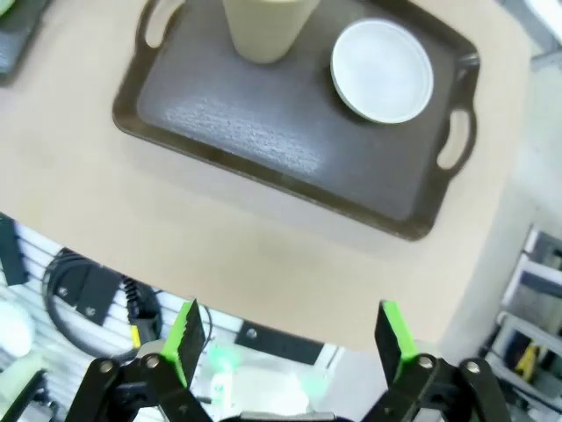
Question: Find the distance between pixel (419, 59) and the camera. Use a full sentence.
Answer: From where the picture was taken, pixel (419, 59) is about 11.8 inches away.

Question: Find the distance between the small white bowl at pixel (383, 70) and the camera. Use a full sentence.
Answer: From where the picture was taken, the small white bowl at pixel (383, 70) is about 13.2 inches away.

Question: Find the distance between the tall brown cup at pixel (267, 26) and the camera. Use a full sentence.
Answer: From where the picture was taken, the tall brown cup at pixel (267, 26) is about 8.7 inches away.

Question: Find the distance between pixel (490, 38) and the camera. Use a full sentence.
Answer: From where the picture was taken, pixel (490, 38) is about 14.0 inches away.

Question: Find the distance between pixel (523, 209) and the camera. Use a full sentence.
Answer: From where the picture was taken, pixel (523, 209) is about 56.4 inches away.

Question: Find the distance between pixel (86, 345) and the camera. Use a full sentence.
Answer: From where the picture was taken, pixel (86, 345) is about 19.4 inches away.

